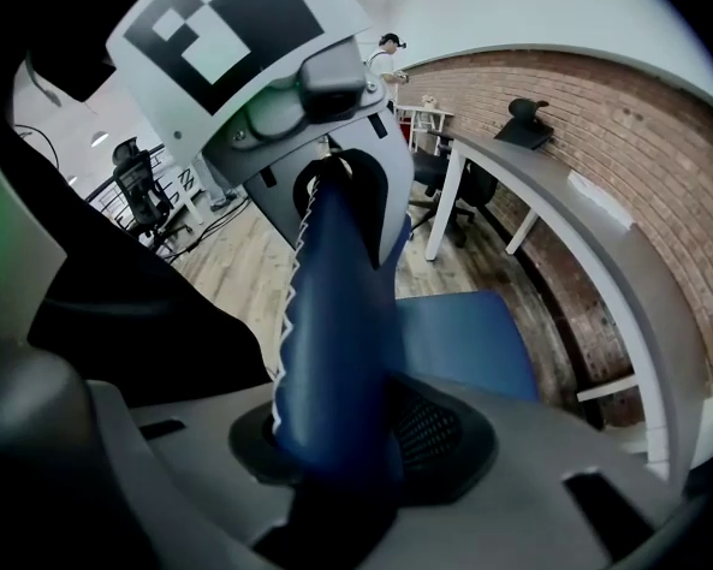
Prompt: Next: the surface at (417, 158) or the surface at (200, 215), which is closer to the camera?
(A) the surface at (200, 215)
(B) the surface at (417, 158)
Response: (B)

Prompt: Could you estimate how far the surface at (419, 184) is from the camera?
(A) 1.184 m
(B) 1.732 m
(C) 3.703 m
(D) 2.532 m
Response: (B)

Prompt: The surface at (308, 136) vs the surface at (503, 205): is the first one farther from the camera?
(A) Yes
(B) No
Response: (B)

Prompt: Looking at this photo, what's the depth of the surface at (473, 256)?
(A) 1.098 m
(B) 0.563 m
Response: (A)

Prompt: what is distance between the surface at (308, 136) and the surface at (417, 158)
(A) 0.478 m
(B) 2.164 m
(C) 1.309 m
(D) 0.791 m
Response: (C)

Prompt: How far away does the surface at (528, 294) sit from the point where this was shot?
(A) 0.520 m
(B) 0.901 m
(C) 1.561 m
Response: (B)

